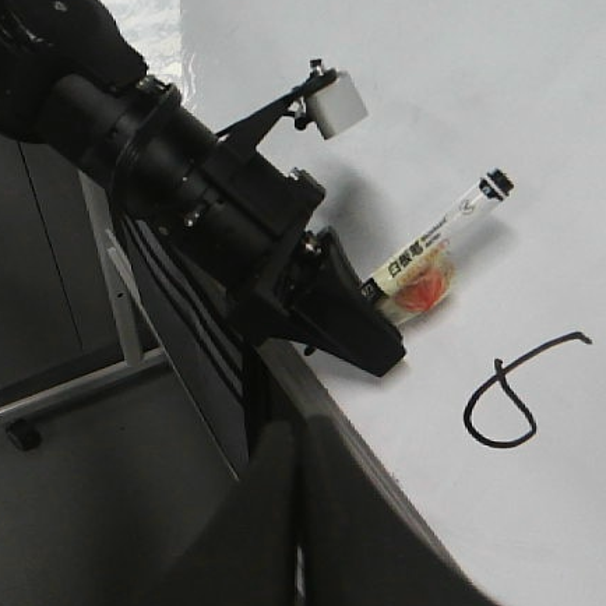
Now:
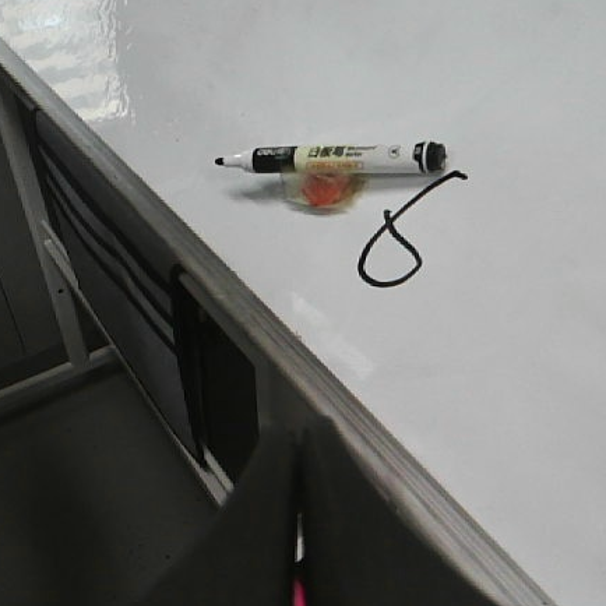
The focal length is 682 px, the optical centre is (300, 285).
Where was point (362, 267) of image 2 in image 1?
[468, 417]
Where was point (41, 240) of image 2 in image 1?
[104, 247]
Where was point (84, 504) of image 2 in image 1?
[133, 505]
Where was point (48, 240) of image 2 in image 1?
[111, 248]
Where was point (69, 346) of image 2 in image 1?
[124, 346]
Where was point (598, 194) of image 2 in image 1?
out of view
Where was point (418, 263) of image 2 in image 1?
[532, 428]
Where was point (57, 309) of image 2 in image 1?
[116, 311]
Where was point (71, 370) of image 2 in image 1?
[126, 369]
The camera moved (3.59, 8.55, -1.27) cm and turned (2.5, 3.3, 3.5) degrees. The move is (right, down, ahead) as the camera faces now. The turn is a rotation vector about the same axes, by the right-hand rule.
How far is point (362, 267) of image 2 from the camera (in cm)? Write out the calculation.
Match in image 1: (468, 417)
Lens distortion: small
Corrected for the turn = (468, 417) rotated by (-2.5, -3.3, -3.5) degrees = (437, 437)
Disparity in y = 437 − 267 = 170 px
Pixels from centre = 437 − 285 = 152 px
Depth = (focal length × move down − pixels from centre × move ahead) ÷ disparity = (682 × 8.55 − 152 × (-1.27)) ÷ 170 = (5831.1 − (-193.04)) ÷ 170 = 6024.14 ÷ 170 = 35.4 cm
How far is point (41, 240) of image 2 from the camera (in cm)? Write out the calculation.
Match in image 1: (104, 247)
Lens distortion: small
Corrected for the turn = (104, 247) rotated by (-2.5, -3.3, -3.5) degrees = (60, 290)
Disparity in y = 290 − 240 = 50 px
Pixels from centre = 290 − 285 = 5 px
Depth = (focal length × move down − pixels from centre × move ahead) ÷ disparity = (682 × 8.55 − 5 × (-1.27)) ÷ 50 = (5831.1 − (-6.35)) ÷ 50 = 5837.45 ÷ 50 = 116.7 cm
